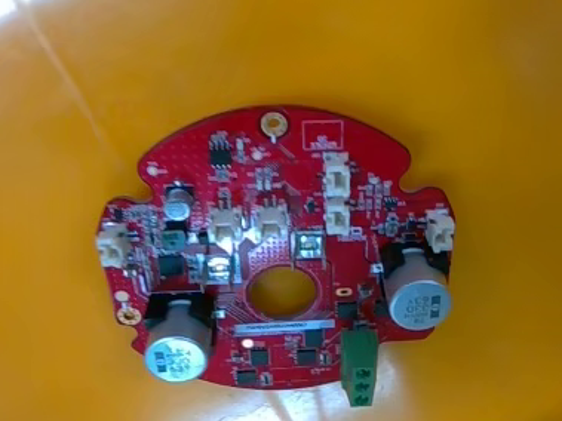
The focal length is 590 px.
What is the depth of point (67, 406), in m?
0.17
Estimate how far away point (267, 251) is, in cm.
15.1
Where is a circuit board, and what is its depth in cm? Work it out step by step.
Location: (276, 249)
Edges: (98, 225), (448, 273)
Span in the image = sqrt((448 - 98)^2 + (273 - 225)^2) = 353 px
Physical span: about 9.0 cm
Depth = focal length * physical span / span in the image = 590 * 9.0 / 353 = 15.0 cm
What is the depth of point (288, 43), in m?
0.15
